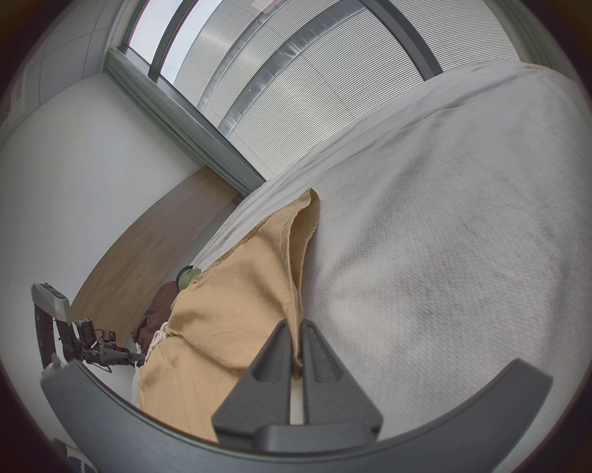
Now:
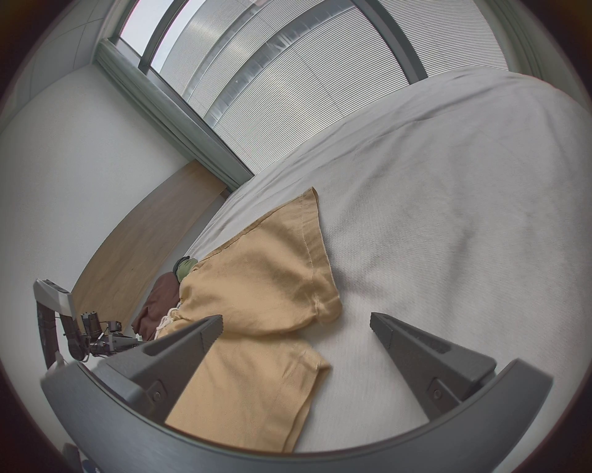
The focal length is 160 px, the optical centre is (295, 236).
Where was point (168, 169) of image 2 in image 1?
[179, 175]
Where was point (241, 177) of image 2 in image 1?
[253, 183]
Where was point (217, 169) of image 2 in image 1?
[229, 175]
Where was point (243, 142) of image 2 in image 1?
[255, 148]
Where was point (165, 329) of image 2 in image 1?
[158, 345]
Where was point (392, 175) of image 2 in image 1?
[432, 168]
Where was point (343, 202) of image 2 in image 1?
[364, 207]
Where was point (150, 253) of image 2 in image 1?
[157, 260]
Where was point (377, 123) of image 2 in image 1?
[397, 117]
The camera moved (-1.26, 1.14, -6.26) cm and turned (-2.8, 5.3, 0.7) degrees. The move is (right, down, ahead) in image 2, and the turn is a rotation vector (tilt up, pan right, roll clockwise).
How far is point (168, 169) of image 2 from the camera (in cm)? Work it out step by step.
In image 1: (179, 175)
Lens distortion: too large to triangulate
Estimated depth ≈ 103.7 cm
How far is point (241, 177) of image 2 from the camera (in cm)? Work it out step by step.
In image 1: (253, 183)
Lens distortion: small
With the camera's turn undone = (253, 183) rotated by (2.8, -5.3, -0.7) degrees = (235, 173)
Disparity in x = 235 - 241 = -6 px, too small to triangulate
Estimated depth ≈ 126.5 cm
